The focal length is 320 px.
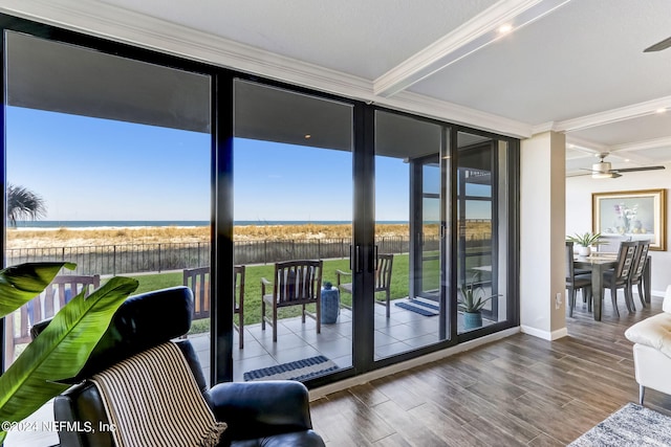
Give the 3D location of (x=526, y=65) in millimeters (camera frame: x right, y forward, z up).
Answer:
(1452, 2416, 1201)

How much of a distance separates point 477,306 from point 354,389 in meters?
1.92

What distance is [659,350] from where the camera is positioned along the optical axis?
2.30m

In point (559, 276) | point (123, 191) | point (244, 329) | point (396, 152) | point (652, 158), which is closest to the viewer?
point (123, 191)

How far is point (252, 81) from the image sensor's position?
2.40 m

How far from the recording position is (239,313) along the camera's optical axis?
99.8 inches

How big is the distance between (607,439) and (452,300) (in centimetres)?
163

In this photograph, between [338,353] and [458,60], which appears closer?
[458,60]

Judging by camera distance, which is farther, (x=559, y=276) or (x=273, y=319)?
(x=559, y=276)

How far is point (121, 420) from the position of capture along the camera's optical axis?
121 cm

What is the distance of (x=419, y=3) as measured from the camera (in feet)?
5.77

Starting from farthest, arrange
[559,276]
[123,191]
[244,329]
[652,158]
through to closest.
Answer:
[652,158], [559,276], [244,329], [123,191]

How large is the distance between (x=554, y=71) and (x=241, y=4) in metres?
2.37

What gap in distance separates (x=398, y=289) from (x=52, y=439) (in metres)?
2.95

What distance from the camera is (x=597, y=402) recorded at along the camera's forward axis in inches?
97.7

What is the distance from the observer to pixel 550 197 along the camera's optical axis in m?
3.81

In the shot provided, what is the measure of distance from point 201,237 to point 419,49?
2026mm

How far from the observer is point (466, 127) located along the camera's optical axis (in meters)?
3.61

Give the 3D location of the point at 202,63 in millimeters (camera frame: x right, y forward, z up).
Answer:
(-918, 2203, 1110)

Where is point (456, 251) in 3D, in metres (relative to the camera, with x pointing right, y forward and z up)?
(1.35, 3.56, -0.32)

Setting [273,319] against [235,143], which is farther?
[273,319]

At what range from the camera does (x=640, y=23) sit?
1906 mm

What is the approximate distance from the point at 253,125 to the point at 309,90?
55cm
